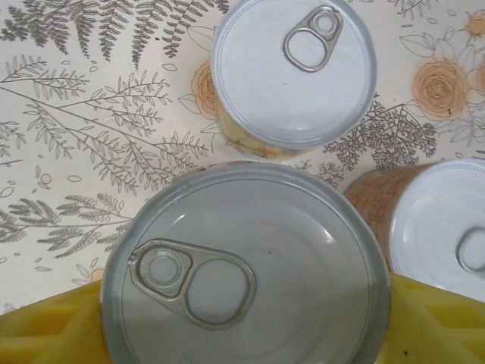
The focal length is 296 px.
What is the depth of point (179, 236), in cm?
7.4
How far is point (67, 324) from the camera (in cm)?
6.5
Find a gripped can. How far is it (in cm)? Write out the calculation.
Pixel: (247, 273)
Edges: (107, 262), (383, 262)
Span in the image = 383 − 107 = 276 px
Physical span ≈ 7.1 cm
Depth = focal length × physical span ÷ span in the image = 296 × 7.1 ÷ 276 = 7.6 cm
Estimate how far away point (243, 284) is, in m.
0.07
